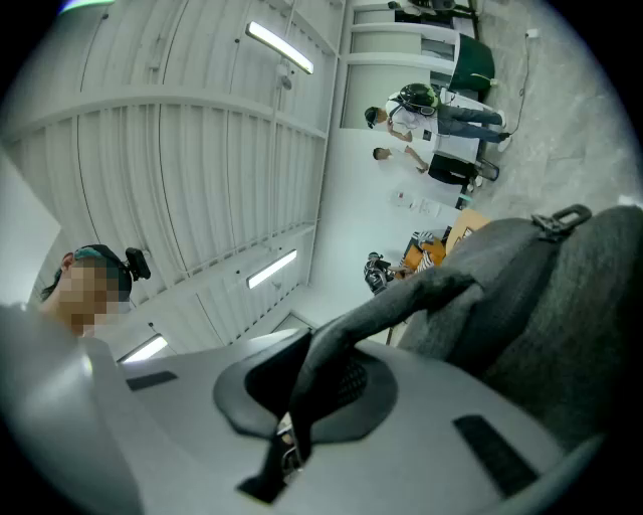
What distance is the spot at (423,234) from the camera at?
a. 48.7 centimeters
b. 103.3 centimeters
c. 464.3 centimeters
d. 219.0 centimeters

d

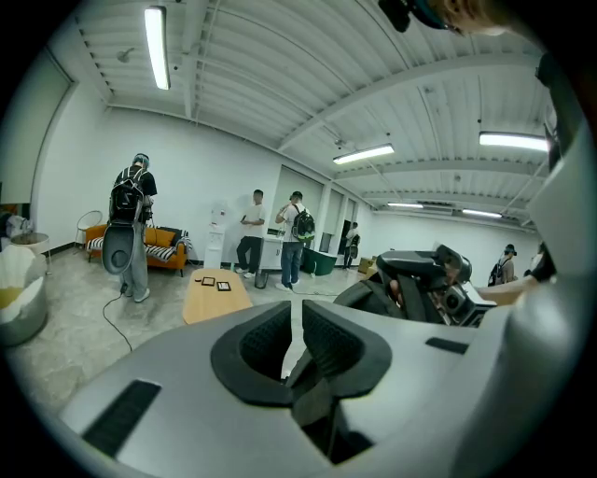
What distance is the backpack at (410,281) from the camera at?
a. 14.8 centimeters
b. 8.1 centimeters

a

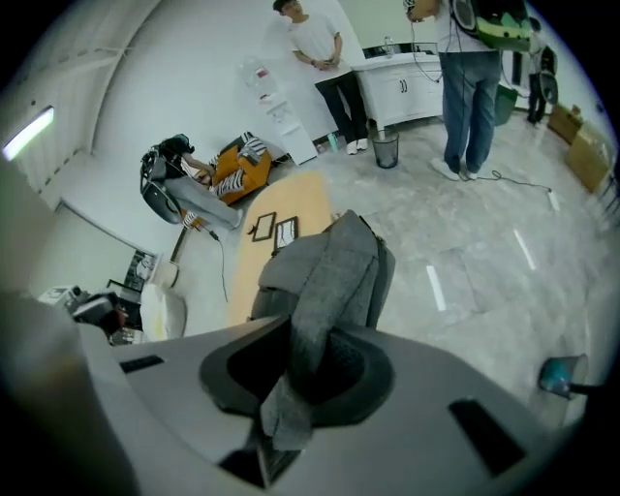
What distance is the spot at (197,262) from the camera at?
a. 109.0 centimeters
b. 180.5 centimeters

b

